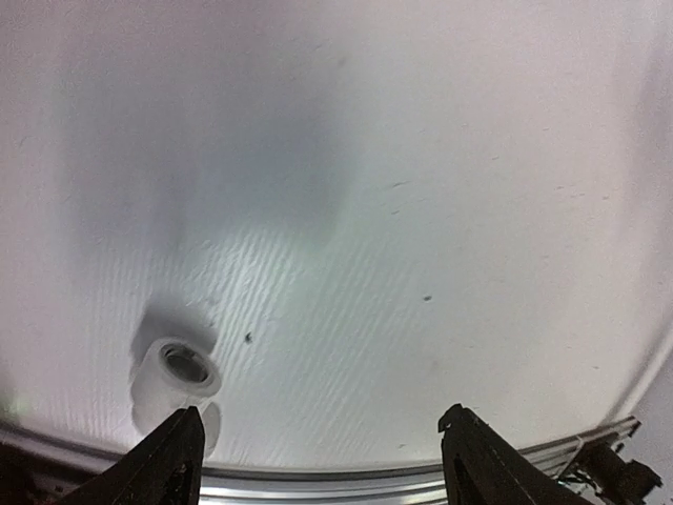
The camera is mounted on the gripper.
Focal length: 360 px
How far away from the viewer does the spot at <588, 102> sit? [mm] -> Approximately 187mm.
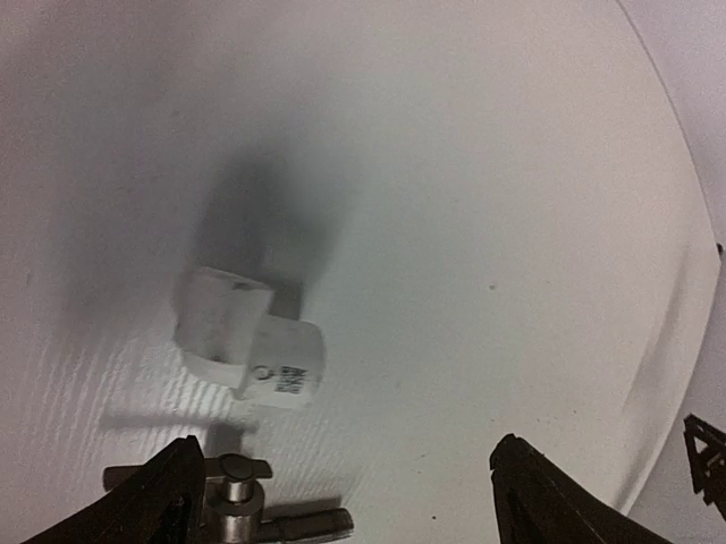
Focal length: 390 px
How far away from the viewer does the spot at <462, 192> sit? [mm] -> Approximately 211mm.
